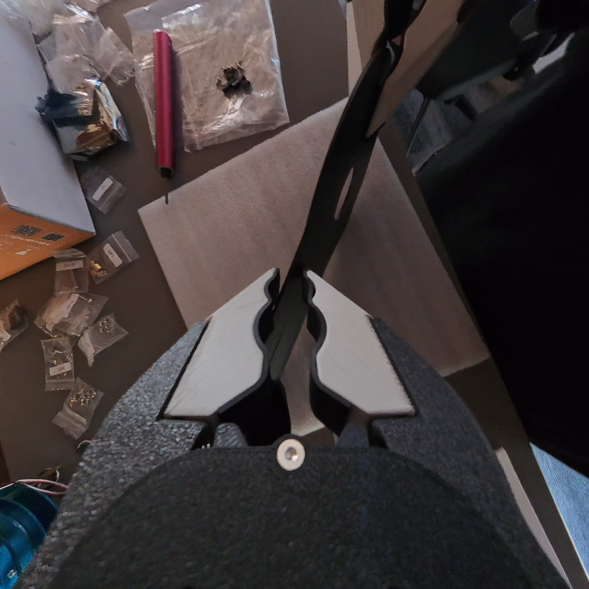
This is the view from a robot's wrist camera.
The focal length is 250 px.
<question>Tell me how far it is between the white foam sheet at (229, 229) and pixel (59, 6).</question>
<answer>0.360 metres</answer>
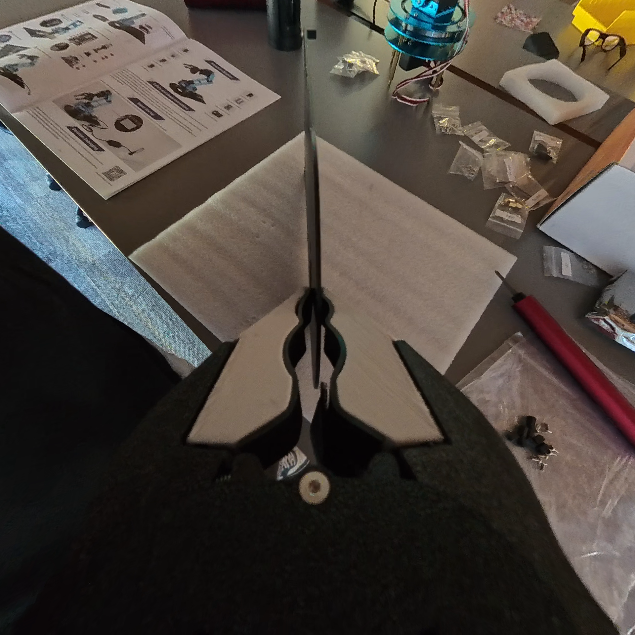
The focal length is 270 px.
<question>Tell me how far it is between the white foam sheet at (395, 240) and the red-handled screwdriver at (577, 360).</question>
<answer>0.204 metres</answer>
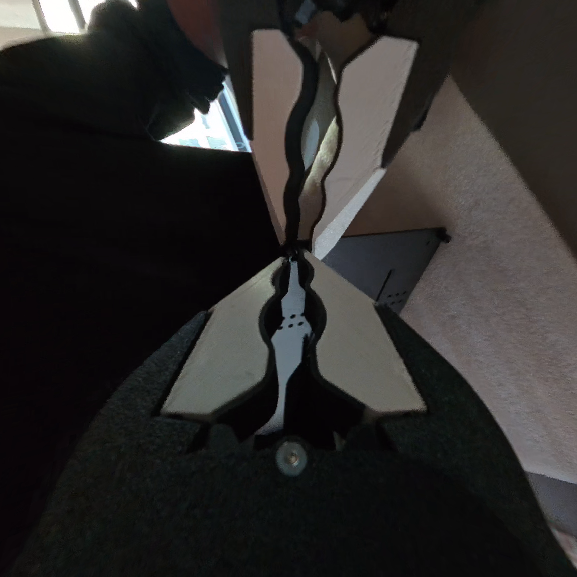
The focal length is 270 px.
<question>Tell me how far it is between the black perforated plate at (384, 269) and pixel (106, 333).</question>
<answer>0.252 metres</answer>
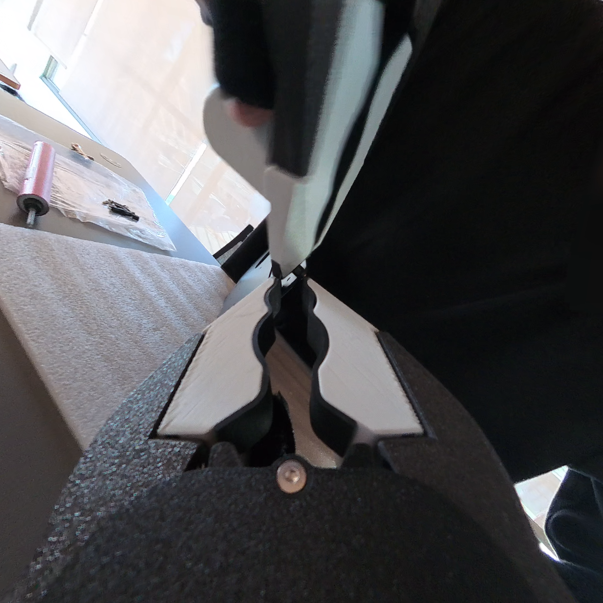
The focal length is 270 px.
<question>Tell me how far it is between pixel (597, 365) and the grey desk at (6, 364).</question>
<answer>0.402 metres</answer>
